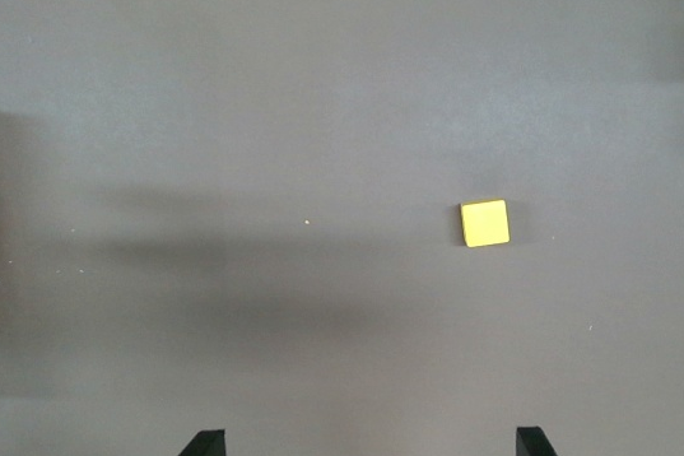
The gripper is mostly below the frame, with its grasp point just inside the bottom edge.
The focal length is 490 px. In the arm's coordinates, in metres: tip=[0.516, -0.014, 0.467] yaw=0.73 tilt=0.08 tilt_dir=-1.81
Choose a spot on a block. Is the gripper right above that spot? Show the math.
Block: at (484, 223)
Where the gripper would land: (417, 244)
Gap right in the picture ≈ 0.079 m
Gap up in the picture ≈ 0.031 m
Picture right, in the arm's axes = (cos(yaw), sin(yaw)) = (cos(0.73), sin(0.73)) = (0.745, 0.667)
Picture up, in the arm's axes = (-sin(yaw), cos(yaw)) = (-0.667, 0.745)
Move = gap right * picture right + gap up * picture up = 0.079 * (0.745, 0.667) + 0.031 * (-0.667, 0.745) = (0.038, 0.076) m
Target = tip + move = (0.516, -0.014) + (0.038, 0.076) = (0.554, 0.062) m
Distance to move = sqrt(0.038^2 + 0.076^2) = 0.085 m
Lined up (within 0.02 m)? 0.085 >= 0.02, so no
